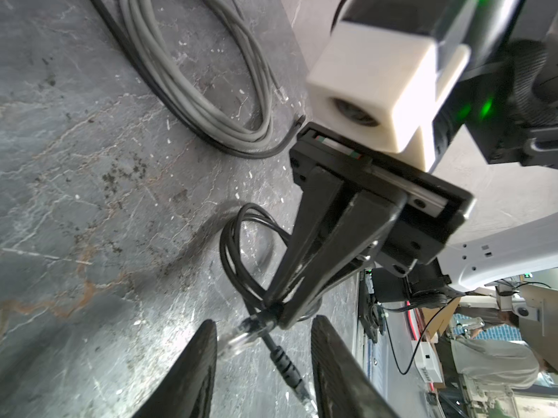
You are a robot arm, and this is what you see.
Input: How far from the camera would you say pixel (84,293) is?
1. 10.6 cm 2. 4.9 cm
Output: 1
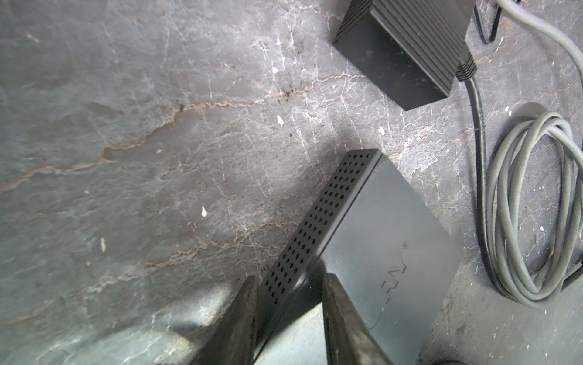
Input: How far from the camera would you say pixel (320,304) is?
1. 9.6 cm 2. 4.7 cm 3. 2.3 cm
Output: 1
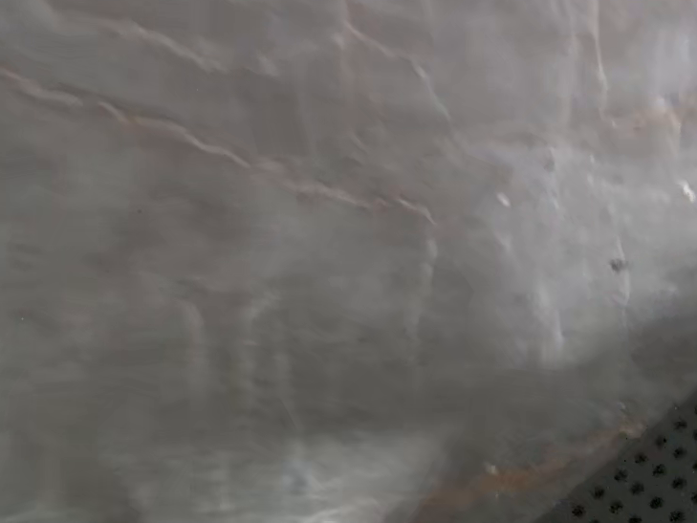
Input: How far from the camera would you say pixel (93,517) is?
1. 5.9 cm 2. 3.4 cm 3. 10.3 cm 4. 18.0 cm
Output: 3
